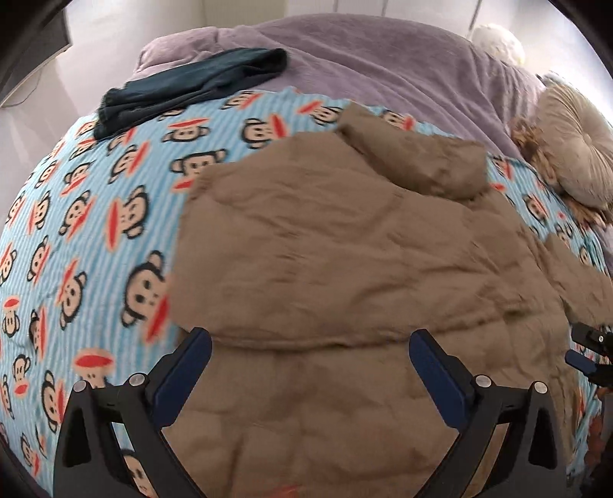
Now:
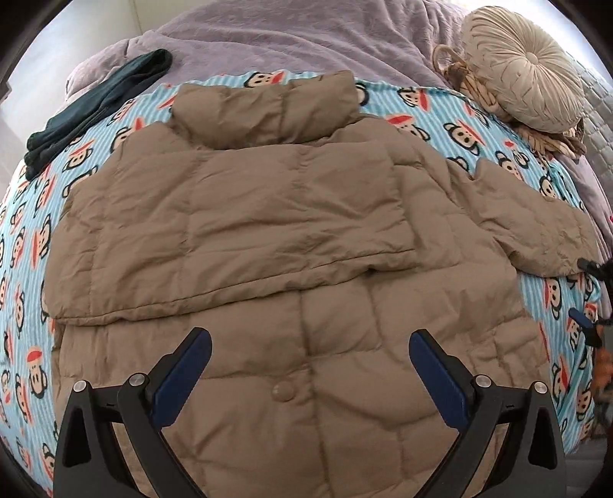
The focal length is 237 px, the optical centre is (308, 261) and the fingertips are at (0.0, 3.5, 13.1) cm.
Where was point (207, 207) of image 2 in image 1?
[420, 246]
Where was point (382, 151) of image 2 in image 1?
[511, 226]
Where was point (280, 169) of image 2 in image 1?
[459, 225]
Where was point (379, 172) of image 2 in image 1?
[512, 242]
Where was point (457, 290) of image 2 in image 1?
[545, 331]
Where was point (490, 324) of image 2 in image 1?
[556, 355]
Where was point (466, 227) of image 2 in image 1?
[546, 287]
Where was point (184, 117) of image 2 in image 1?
[370, 143]
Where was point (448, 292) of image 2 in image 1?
[541, 332]
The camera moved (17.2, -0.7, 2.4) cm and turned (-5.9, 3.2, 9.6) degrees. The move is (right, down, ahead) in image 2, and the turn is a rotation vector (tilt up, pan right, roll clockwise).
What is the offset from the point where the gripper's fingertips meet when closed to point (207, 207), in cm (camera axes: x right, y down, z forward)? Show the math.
In image 1: (420, 246)
Lens distortion: too large to triangulate
Estimated depth ≈ 17.9 cm
Right of the camera ≈ -8.3 cm
Down from the camera ≈ -4.4 cm
From the fingertips = (right, down, depth) - fingertips = (-8.3, -4.4, 17.9) - (0.0, 3.5, 13.1) = (-8.3, -7.9, 4.8) cm
Would closing now pinch that exact spot? no
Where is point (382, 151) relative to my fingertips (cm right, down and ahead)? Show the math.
In image 1: (511, 226)
Lens distortion: too large to triangulate
Estimated depth ≈ 20.8 cm
Right of the camera ≈ 7.3 cm
Down from the camera ≈ -10.8 cm
From the fingertips = (right, down, depth) - fingertips = (7.3, -10.8, 20.8) - (0.0, 3.5, 13.1) = (7.3, -14.3, 7.7) cm
Would closing now pinch that exact spot? no
